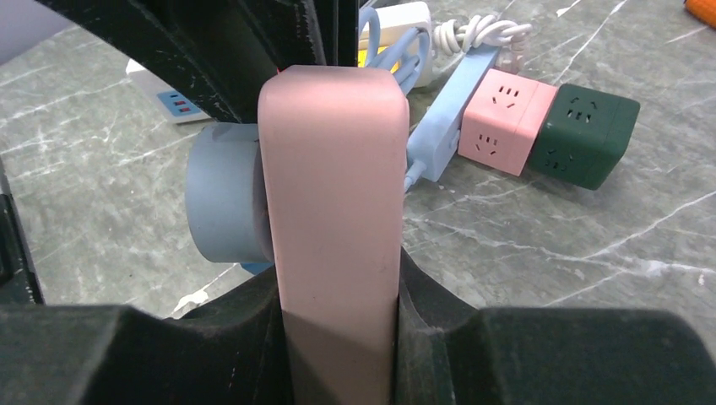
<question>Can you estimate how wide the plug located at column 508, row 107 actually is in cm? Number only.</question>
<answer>5.9</answer>
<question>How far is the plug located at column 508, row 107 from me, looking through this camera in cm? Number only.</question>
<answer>29.5</answer>
